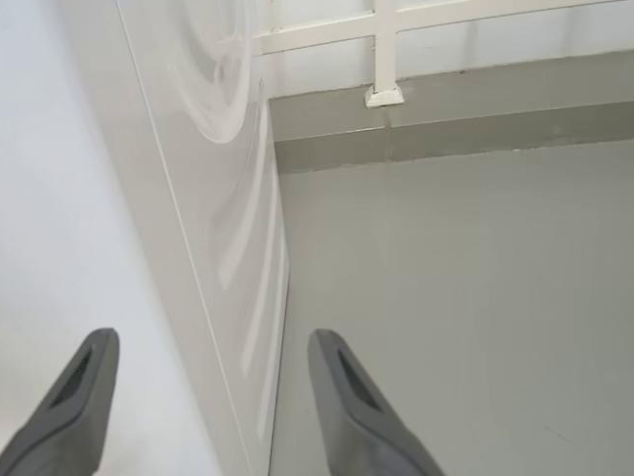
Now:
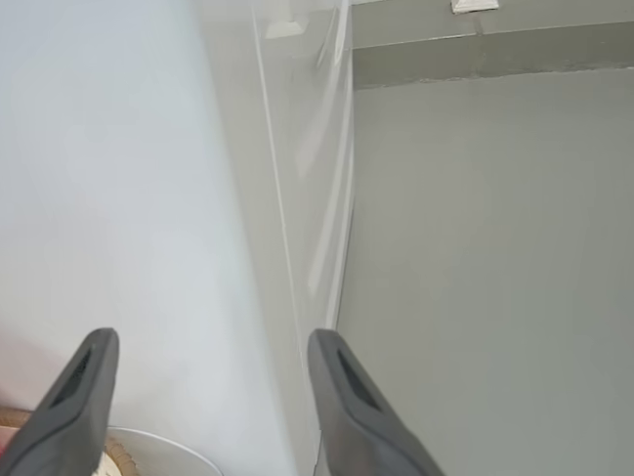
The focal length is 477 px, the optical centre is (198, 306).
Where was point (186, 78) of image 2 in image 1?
[129, 260]
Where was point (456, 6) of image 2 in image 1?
[369, 101]
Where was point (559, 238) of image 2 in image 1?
[460, 302]
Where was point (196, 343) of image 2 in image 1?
[149, 423]
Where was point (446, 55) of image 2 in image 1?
[363, 144]
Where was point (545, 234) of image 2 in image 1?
[449, 299]
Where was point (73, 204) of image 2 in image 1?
[53, 330]
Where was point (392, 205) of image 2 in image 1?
[322, 278]
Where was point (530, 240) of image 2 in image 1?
[437, 305]
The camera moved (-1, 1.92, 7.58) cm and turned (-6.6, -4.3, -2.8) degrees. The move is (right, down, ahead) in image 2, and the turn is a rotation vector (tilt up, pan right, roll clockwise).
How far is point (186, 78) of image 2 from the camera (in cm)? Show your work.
Match in image 1: (129, 260)
Lens distortion: small
With the camera's turn undone = (129, 260) rotated by (6.6, 4.3, 2.8) degrees = (168, 202)
Shift in y = 202 - 78 = 124 px
Pixels from centre = 202 - 306 = -104 px
Depth = (focal length * move down - pixels from centre * move ahead) / shift = (477 * 1.92 - (-104) * 7.58) / 124 = (915.84 - (-788.32)) / 124 = 1704.16 / 124 = 13.7 cm
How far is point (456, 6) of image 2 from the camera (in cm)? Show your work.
Match in image 1: (369, 101)
Lens distortion: too large to triangulate
Depth ≈ 85.5 cm
